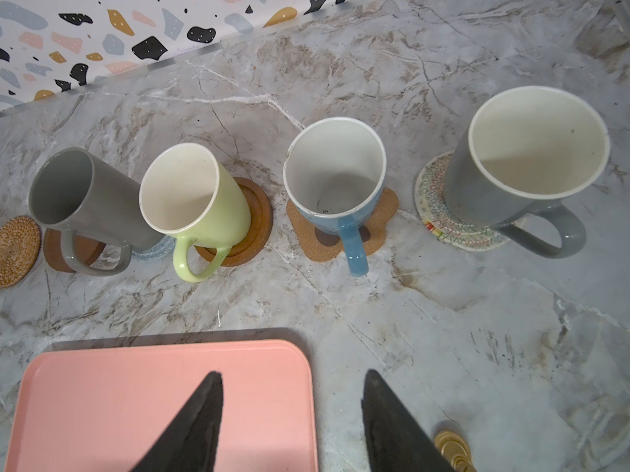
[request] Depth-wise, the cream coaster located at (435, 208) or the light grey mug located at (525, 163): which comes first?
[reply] light grey mug
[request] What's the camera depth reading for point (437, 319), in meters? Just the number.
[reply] 0.274
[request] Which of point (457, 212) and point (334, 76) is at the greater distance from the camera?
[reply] point (334, 76)
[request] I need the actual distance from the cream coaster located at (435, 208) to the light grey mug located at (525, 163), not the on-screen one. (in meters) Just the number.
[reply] 0.079
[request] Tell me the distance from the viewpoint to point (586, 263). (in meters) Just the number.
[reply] 0.268
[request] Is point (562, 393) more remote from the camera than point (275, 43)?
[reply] no
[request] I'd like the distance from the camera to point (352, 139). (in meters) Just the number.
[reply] 0.232
